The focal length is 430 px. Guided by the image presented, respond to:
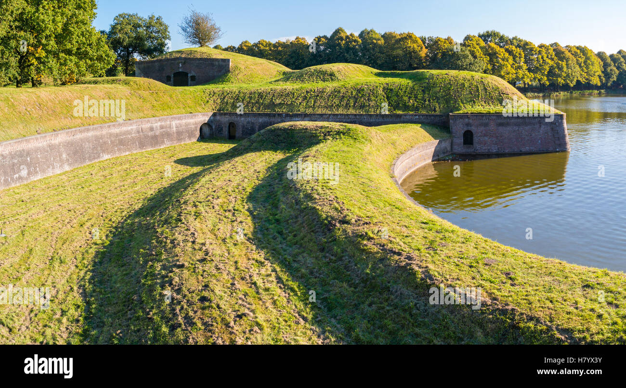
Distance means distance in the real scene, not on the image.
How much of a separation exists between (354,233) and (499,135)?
28.3 meters

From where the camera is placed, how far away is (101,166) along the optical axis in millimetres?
29031

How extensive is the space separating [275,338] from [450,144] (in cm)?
3130

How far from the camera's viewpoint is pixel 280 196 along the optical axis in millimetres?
19156

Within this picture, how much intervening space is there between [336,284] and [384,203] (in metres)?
5.61

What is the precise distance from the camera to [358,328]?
10.6 metres

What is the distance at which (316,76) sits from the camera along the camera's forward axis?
171 feet

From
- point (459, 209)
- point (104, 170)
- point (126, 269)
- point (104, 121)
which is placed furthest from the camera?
point (104, 121)

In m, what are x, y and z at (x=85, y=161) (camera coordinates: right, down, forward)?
(-15.55, -2.26, 29.33)

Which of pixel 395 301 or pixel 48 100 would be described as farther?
pixel 48 100

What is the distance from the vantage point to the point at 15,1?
30484mm

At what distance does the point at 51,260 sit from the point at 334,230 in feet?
33.2

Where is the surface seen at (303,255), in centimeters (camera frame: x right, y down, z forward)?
(-32, 206, 1439)

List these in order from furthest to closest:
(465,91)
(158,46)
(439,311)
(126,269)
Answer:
(158,46), (465,91), (126,269), (439,311)

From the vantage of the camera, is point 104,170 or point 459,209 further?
point 104,170

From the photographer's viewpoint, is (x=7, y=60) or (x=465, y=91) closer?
(x=7, y=60)

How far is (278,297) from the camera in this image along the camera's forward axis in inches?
473

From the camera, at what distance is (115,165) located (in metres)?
29.5

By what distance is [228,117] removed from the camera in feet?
141

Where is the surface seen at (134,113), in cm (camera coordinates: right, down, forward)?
(-1514, -679, 3625)

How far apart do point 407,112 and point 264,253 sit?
97.3ft

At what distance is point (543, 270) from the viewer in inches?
452

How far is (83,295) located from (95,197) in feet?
33.9
